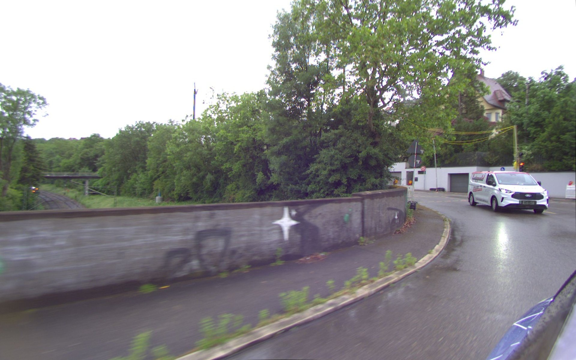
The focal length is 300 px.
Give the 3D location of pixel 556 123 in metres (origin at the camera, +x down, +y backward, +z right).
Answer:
(-4.16, -24.24, 22.19)

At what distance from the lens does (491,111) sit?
137 feet

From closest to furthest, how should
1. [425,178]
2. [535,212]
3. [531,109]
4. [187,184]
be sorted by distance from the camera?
[535,212], [531,109], [425,178], [187,184]

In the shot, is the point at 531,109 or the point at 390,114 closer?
the point at 390,114

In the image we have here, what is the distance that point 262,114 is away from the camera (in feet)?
67.9

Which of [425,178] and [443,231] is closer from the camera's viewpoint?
[443,231]

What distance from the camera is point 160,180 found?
185 ft

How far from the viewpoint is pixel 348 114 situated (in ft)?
58.1

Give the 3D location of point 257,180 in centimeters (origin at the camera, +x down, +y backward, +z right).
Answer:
(28, -2481, -220)

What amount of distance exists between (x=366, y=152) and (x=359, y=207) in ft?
26.8

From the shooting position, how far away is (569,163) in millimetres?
23767

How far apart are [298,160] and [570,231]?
52.2ft

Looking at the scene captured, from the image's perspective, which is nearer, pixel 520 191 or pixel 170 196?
pixel 520 191

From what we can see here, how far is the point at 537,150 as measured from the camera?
1037 inches

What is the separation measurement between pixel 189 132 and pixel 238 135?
35.4 feet

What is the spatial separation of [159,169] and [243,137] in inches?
1278

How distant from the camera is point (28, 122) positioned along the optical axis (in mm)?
45076

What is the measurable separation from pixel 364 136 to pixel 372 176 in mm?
2133

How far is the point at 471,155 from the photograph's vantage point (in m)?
32.5

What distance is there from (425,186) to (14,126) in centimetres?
5825

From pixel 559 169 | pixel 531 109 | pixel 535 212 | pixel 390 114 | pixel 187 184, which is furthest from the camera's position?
pixel 187 184

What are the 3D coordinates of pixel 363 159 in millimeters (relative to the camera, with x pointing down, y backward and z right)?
(-834, -15350, 4067)

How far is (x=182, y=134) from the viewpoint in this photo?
38343 millimetres
